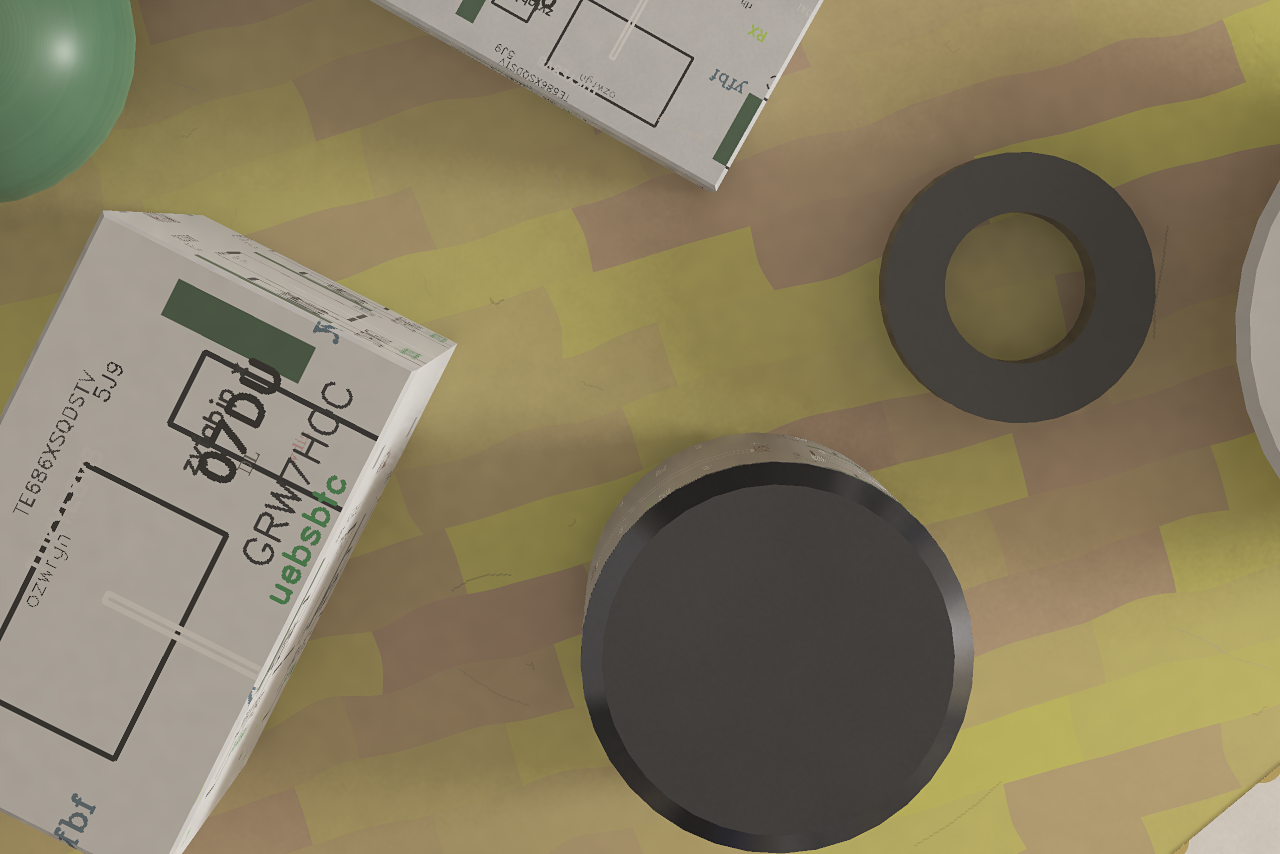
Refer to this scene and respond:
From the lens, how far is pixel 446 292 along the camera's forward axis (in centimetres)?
79.3

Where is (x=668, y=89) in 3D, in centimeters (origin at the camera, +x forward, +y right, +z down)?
(75.1, 0.6, -6.9)

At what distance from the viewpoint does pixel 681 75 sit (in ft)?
2.462

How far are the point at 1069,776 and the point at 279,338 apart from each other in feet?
0.793

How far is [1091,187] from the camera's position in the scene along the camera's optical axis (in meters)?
0.773

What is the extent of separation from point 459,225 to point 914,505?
115mm

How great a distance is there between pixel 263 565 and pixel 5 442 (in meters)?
0.050

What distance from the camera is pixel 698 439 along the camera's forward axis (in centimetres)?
79.5

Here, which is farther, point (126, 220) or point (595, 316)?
point (595, 316)

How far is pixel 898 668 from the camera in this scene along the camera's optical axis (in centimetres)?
68.7

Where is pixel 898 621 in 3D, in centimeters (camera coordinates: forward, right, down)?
(68.6, 4.8, 3.6)

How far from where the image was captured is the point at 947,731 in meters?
0.689

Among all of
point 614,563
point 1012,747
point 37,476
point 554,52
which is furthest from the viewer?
point 1012,747

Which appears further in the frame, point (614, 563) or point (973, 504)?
point (973, 504)

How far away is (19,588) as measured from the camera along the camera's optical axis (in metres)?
0.641

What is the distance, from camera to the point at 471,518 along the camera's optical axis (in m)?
0.795

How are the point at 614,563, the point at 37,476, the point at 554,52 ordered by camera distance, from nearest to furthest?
the point at 37,476, the point at 614,563, the point at 554,52

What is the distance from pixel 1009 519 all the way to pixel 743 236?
0.276 ft

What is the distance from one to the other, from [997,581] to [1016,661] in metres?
0.018

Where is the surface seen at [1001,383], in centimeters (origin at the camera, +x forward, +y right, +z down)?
(77.5, 7.6, -0.9)

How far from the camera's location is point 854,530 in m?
0.685

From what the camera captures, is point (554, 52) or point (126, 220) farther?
point (554, 52)

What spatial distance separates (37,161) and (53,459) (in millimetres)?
120
